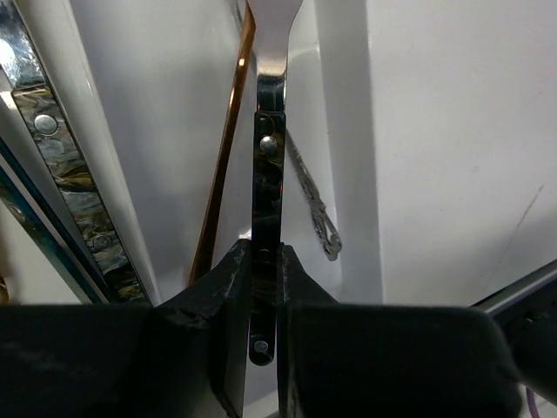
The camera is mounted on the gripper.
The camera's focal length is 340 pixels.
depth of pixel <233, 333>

8.7cm, roughly.

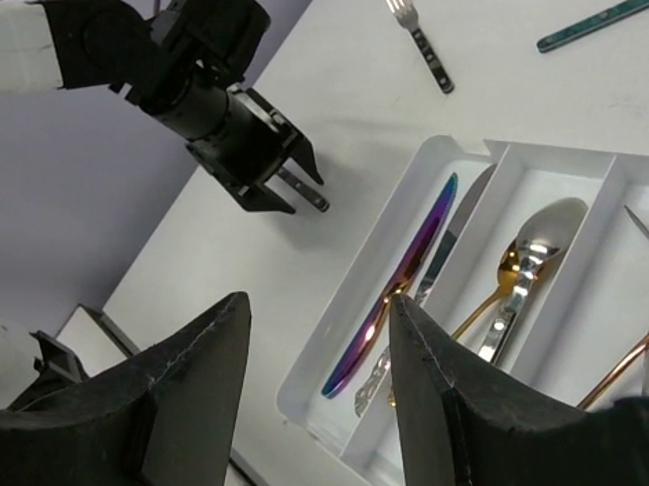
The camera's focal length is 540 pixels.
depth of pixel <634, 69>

41.1cm, roughly.

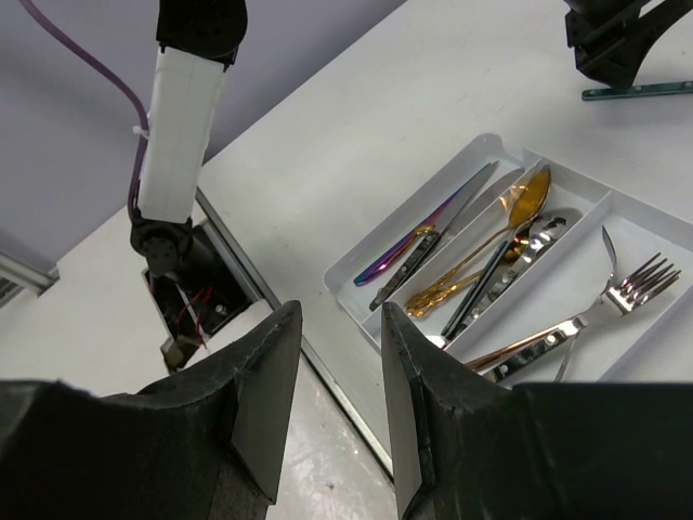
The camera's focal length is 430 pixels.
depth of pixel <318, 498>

37.7cm, roughly.

